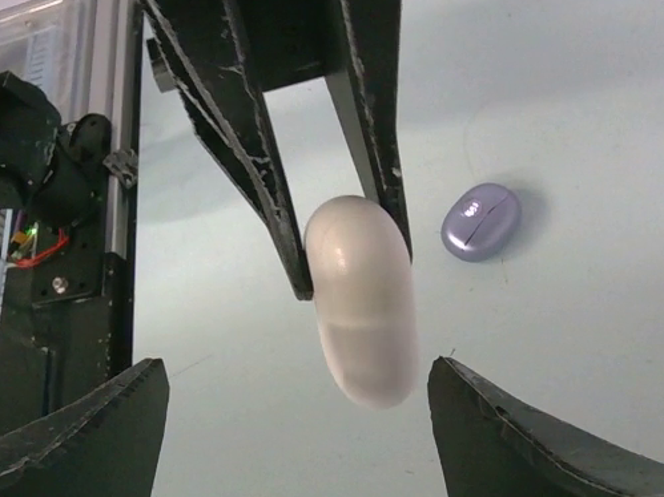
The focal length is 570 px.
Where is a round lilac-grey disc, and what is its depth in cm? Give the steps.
Location: (481, 221)
Opposite edges: (457, 256), (505, 188)
Size in the image = √((505 - 457)² + (256 - 188)²) = 83 px
True size ≈ 6.2 cm
Depth = focal length × true size / size in the image = 570 × 6.2 / 83 = 42.6 cm
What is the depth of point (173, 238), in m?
0.519
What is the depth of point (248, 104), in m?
0.149
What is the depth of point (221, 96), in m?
0.147
